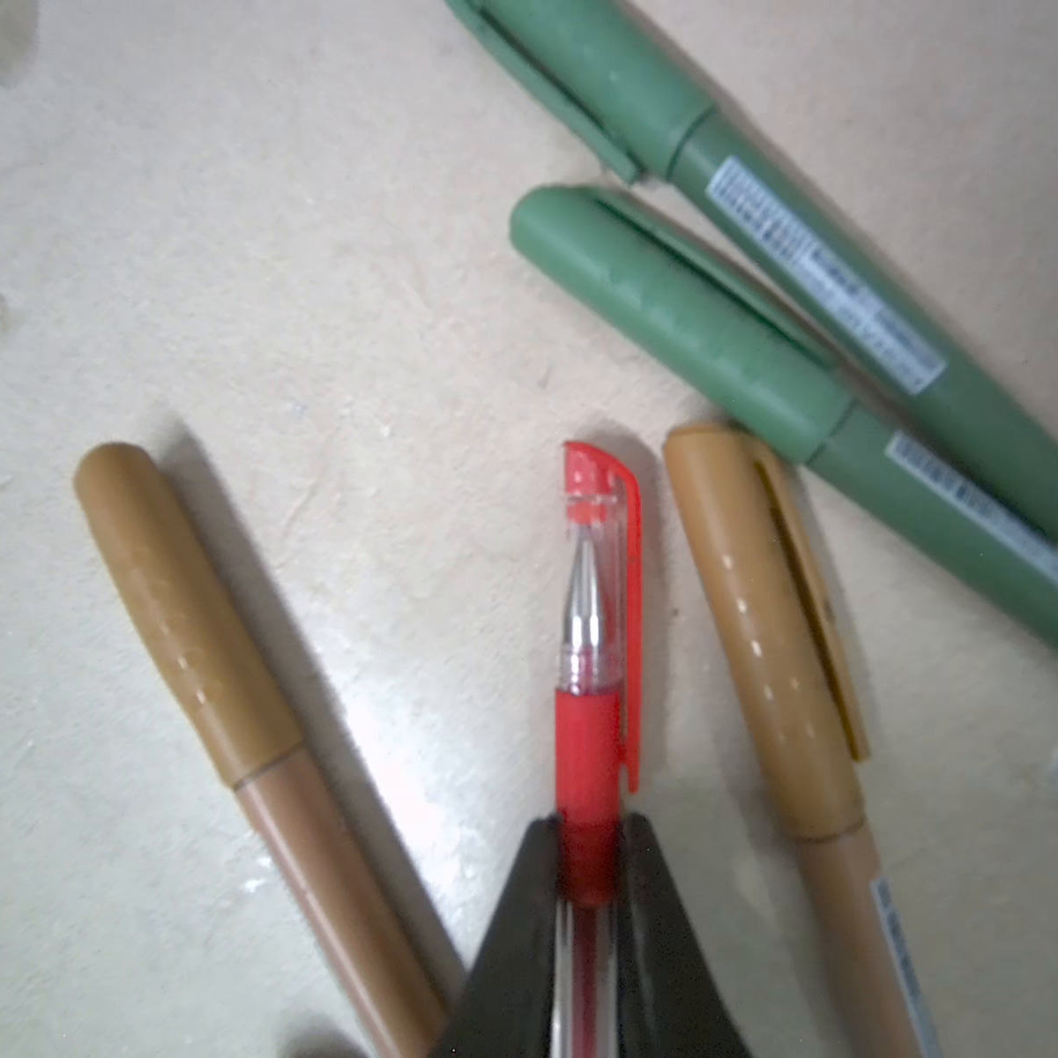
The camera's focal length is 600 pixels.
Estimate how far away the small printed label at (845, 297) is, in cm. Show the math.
Real size ≈ 4.3 cm
Edge pixels: (718, 170), (931, 383)
Size in the image = √((931 − 718)² + (383 − 170)²) = 301 px
Depth = focal length × real size ÷ size in the image = 600 × 4.3 ÷ 301 = 8.6 cm
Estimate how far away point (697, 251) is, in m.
0.092
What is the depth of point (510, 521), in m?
0.103
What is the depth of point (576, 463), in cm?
9.7
